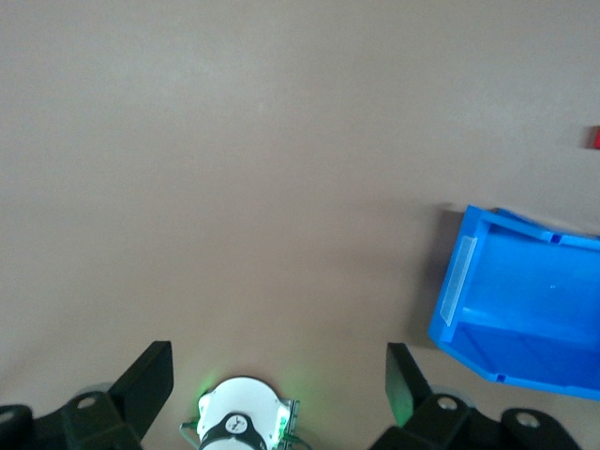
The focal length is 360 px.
Query: what's the real distance the spot at pixel x=126, y=58 to the spot at pixel x=157, y=316
(in cm) Number only.
Result: 45.2
Query: distance camera the spot at pixel x=157, y=316
(in cm) Number only.
Result: 68.9
Query: What depth does the camera see the spot at pixel x=111, y=370 at (cm)? Number only.
Result: 72.6
Query: please estimate depth for the spot at pixel x=126, y=58
(in cm) Number only.
Result: 57.1
